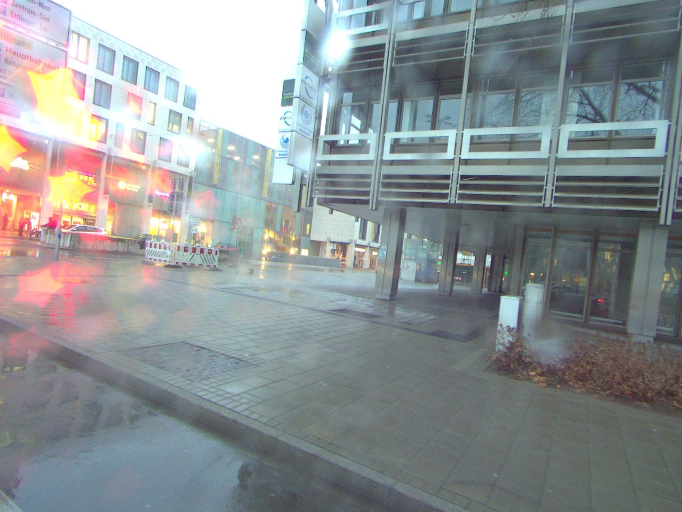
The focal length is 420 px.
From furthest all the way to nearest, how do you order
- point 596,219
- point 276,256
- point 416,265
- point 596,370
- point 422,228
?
point 276,256 > point 416,265 > point 422,228 > point 596,219 > point 596,370

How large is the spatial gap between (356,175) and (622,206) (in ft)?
24.4

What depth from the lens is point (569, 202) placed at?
11.4 m

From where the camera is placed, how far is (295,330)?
7560mm

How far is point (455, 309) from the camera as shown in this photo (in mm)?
13858

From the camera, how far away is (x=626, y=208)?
32.3 ft

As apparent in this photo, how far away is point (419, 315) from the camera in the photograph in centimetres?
1160

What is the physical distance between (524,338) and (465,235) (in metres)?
14.9

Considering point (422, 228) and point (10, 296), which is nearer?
point (10, 296)

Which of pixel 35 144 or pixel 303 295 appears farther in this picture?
pixel 35 144

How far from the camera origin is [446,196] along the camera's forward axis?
1314 cm

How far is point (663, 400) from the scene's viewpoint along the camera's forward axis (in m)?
5.45

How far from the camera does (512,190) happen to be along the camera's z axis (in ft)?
40.0

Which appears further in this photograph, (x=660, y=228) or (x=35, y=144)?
(x=35, y=144)

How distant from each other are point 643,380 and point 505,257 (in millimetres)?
30360

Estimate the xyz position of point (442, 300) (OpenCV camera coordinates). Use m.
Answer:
(4.10, 1.73, 16.89)

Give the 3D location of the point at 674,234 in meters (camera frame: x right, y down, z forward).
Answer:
(10.30, -0.63, 12.72)

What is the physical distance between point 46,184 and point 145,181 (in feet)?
40.6

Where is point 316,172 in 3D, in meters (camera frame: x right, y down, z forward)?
(-0.82, -2.74, 14.41)

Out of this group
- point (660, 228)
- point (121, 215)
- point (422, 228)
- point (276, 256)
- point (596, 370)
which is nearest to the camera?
point (596, 370)

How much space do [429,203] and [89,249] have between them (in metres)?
20.9

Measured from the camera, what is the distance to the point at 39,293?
8809mm

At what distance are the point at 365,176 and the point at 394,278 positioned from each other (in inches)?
139
